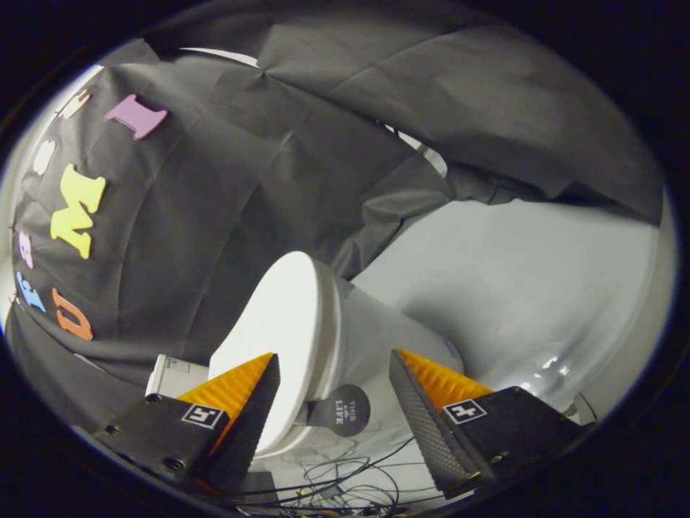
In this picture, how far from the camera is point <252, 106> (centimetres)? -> 59.0
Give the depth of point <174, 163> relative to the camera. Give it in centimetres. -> 61.8
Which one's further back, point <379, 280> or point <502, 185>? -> point <379, 280>
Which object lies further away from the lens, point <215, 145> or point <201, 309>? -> point <201, 309>
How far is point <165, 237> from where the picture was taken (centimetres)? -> 71.1
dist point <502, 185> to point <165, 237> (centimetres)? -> 117.9
